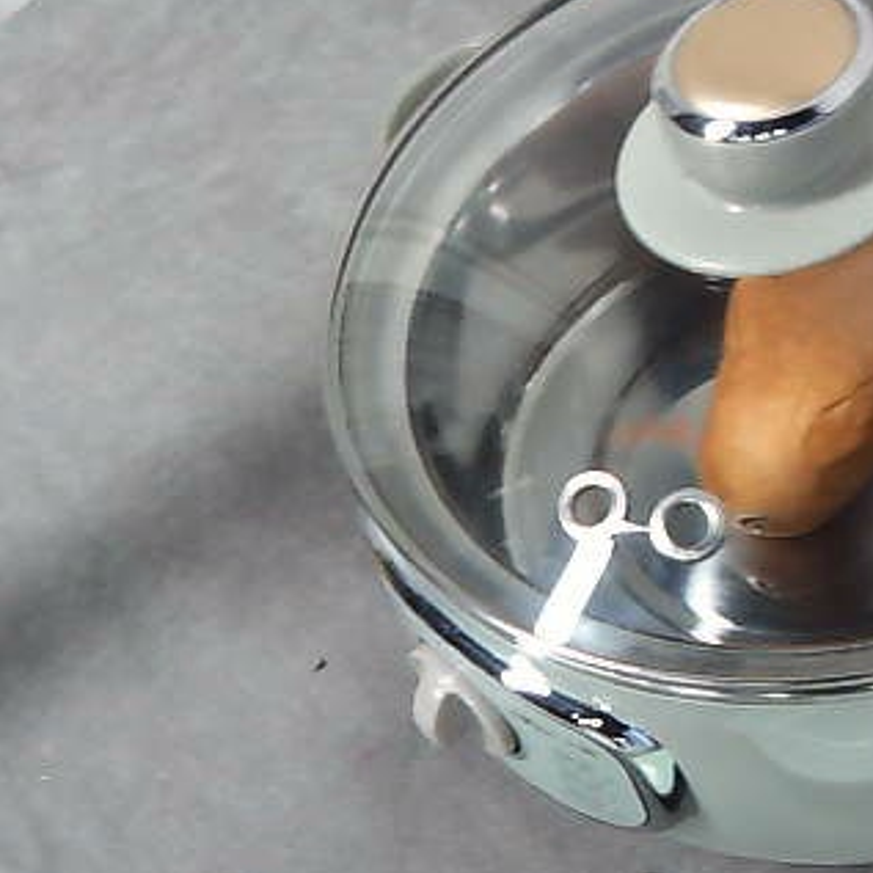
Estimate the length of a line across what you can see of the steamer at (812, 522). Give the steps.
Physical span ≈ 18.6 cm
Opposite edges: (812, 108), (812, 860)
Apparent span = 860 - 108 = 752 px
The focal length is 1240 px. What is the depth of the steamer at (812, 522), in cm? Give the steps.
Distance = focal length × physical span / apparent span = 1240 × 18.6 / 752 = 30.7 cm
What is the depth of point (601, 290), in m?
0.429
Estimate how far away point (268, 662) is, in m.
0.470
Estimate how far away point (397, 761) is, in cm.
43.4
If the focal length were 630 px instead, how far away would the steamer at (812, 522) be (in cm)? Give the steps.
Distance = focal length × physical span / apparent span = 630 × 18.6 / 752 = 15.6 cm
